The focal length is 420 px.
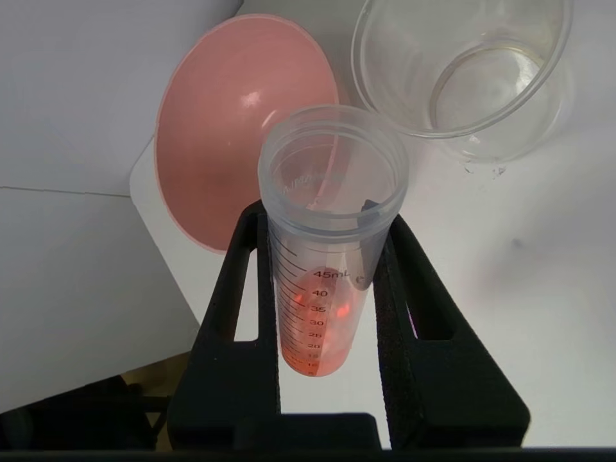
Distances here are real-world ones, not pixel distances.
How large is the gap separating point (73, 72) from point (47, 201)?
13.6 cm

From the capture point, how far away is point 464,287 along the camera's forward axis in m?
0.26

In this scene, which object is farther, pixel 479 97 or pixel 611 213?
pixel 479 97

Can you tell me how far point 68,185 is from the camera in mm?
379

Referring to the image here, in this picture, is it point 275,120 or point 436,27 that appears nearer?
point 436,27

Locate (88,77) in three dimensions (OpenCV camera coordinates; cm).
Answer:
(-17.3, -12.1, 31.4)

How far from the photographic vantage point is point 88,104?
33.2cm

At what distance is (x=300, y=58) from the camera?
26.3cm

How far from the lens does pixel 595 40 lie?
0.738 feet

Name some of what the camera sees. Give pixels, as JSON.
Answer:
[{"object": "beaker", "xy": [460, 71]}]

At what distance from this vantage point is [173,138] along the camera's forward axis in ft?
0.99

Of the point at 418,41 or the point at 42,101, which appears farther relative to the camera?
the point at 42,101

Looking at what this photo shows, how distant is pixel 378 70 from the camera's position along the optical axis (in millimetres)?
194

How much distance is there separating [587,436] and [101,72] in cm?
40.2

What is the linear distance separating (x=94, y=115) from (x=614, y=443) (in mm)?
418

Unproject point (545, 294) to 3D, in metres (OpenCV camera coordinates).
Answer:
(0.133, 0.036, 0.239)

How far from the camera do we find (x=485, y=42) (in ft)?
0.82

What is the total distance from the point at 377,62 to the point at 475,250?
131 millimetres
